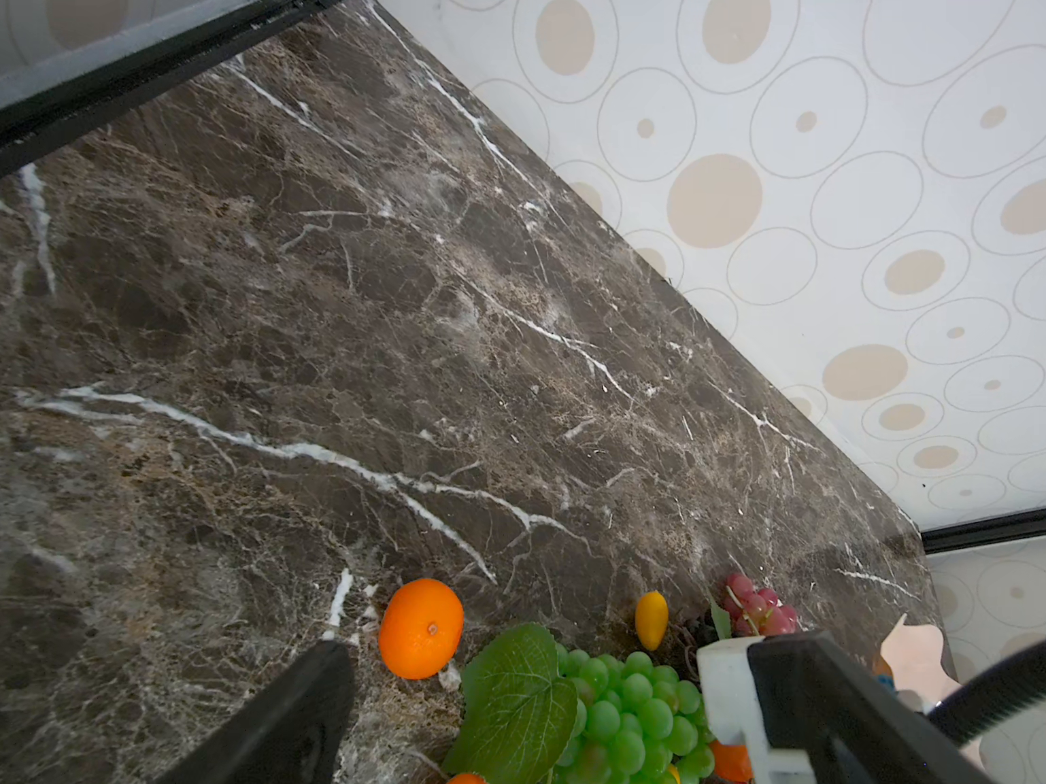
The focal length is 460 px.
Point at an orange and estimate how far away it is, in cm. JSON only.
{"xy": [420, 633], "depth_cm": 22.9}
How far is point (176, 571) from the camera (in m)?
0.205
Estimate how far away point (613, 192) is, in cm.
54.4
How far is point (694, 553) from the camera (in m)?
0.428
